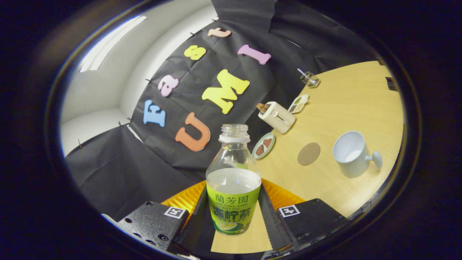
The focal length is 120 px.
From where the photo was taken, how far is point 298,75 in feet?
2.54

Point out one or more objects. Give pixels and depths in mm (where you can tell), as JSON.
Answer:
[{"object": "uncapped clear bottle", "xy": [234, 184]}, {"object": "small glass holder", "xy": [310, 78]}, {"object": "wooden table", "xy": [346, 105]}, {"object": "small plate", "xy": [263, 145], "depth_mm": 726}, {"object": "round brown coaster", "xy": [309, 154], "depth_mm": 344}, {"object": "white toaster", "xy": [277, 116], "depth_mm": 572}]

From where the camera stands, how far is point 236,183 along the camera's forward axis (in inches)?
3.76

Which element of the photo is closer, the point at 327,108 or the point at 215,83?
the point at 327,108

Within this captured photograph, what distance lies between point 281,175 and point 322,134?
0.24 meters

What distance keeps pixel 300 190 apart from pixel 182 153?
97.1 centimetres

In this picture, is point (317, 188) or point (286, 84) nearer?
point (317, 188)

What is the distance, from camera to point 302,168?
31.9 cm

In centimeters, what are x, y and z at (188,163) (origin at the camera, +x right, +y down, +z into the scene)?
(-40.4, 31.9, 93.9)

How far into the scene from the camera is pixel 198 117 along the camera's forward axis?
926mm

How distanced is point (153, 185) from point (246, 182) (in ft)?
2.98

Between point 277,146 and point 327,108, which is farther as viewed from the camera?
point 277,146

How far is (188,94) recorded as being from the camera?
90.4cm

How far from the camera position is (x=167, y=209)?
0.193 ft

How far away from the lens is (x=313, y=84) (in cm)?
57.2

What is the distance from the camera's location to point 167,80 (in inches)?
34.76

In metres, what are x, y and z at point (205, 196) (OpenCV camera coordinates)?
(-0.030, 0.078, 0.102)

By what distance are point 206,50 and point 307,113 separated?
41.60 inches
